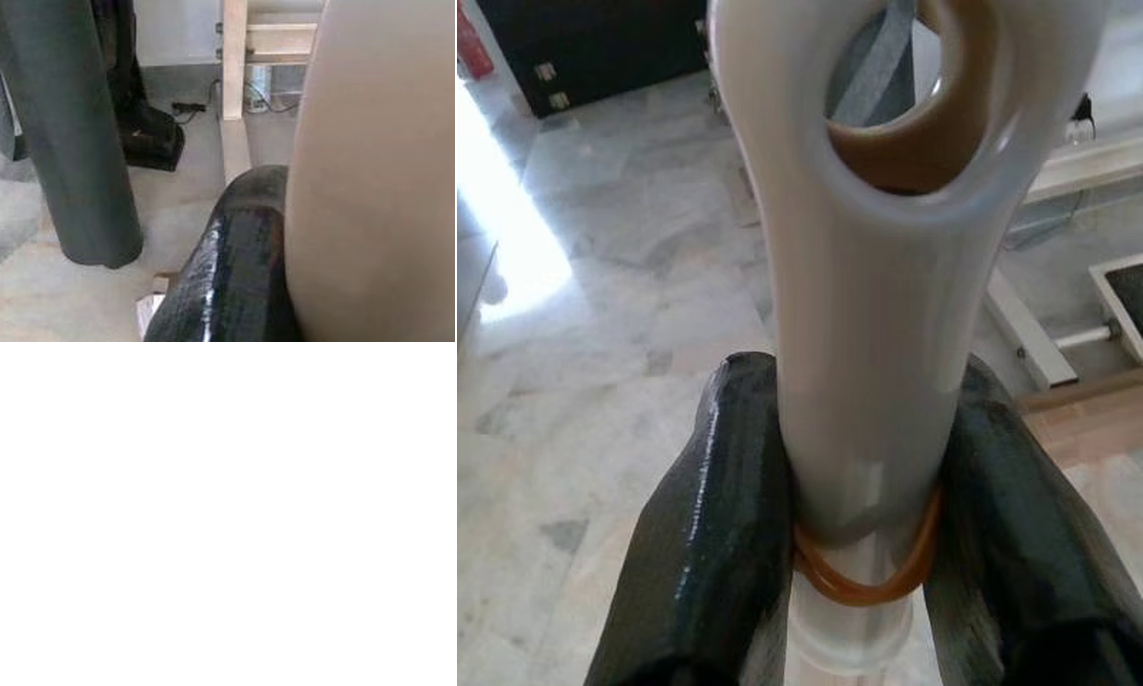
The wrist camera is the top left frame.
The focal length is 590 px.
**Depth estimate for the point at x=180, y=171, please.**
1148 millimetres

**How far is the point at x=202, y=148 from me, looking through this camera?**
1195 millimetres

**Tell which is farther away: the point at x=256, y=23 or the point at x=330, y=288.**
the point at x=256, y=23

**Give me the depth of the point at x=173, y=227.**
1041 millimetres

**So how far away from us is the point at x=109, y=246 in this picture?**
948 millimetres

